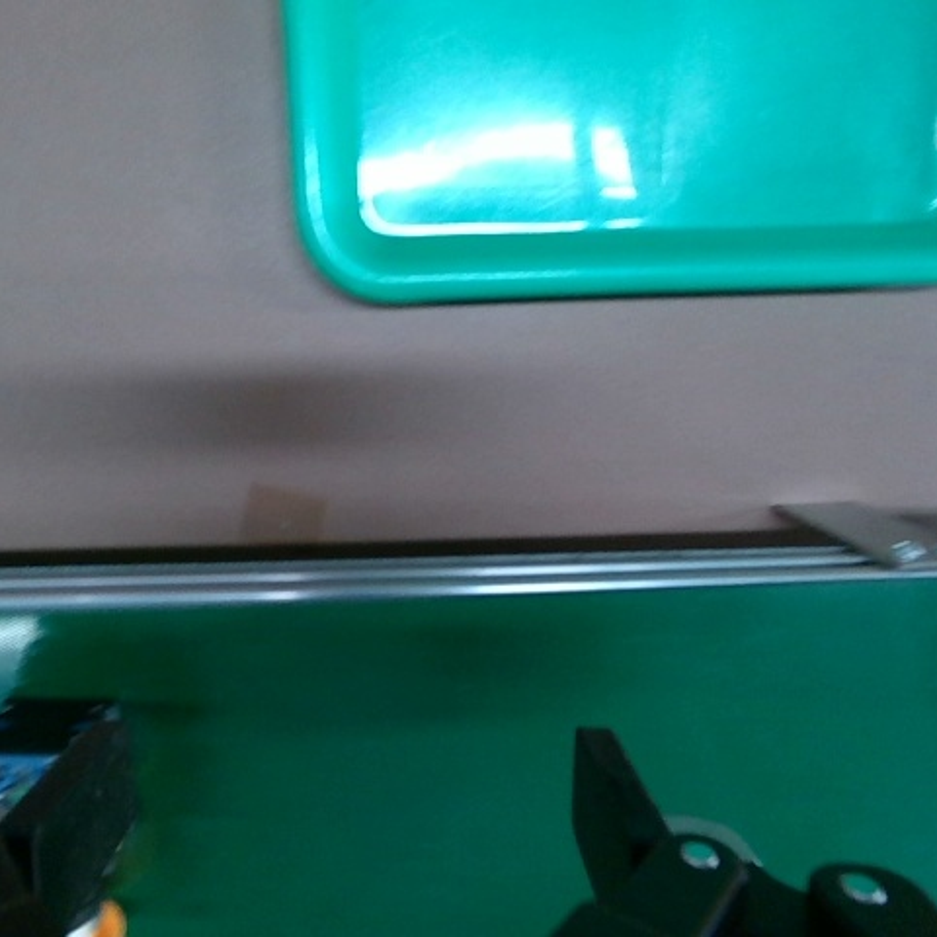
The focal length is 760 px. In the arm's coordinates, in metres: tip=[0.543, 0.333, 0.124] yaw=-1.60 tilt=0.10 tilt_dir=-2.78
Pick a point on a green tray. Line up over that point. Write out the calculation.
Green tray: at (496, 147)
Going straight down, the gripper lands at: (362, 634)
Error right in the image ≈ 0.049 m
Error up in the image ≈ 0.147 m
Image right, in the arm's axes = (cos(yaw), sin(yaw)) = (cos(-1.60), sin(-1.60)) = (-0.029, -1.000)
Image up, in the arm's axes = (-sin(yaw), cos(yaw)) = (1.000, -0.029)
Move = error right × image right + error up × image up = 0.049 × (-0.029, -1.000) + 0.147 × (1.000, -0.029) = (0.146, -0.053) m
Target = tip + move = (0.543, 0.333) + (0.146, -0.053) = (0.689, 0.280) m
Length of the move = √(0.146² + (-0.053)²) = 0.155 m
Lined up before moving (within 0.02 m)? 0.155 ≥ 0.02, so no
